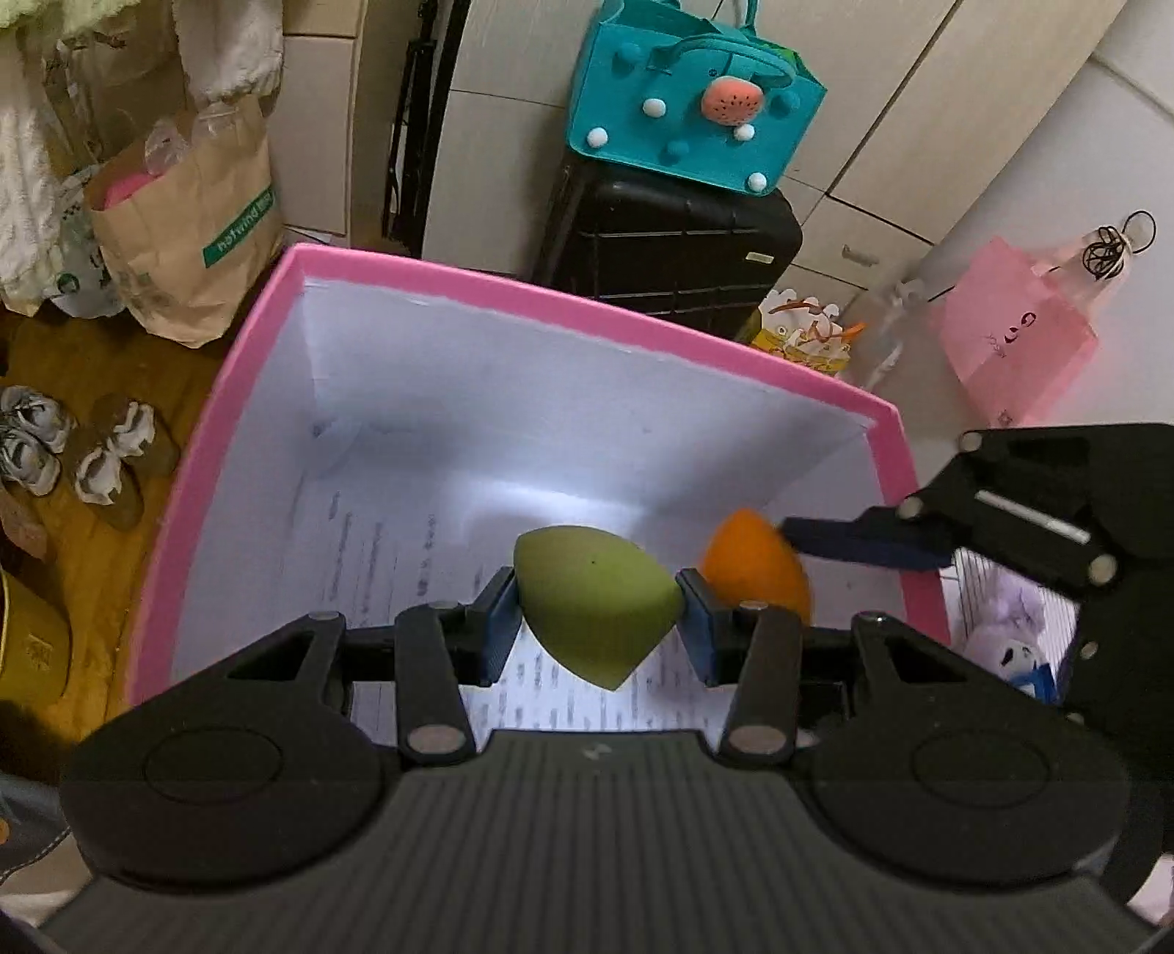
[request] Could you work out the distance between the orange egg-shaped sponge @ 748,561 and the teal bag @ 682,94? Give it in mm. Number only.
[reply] 579
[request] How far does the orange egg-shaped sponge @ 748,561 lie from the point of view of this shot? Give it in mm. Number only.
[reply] 162
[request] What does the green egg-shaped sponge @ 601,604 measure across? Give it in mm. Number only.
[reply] 45
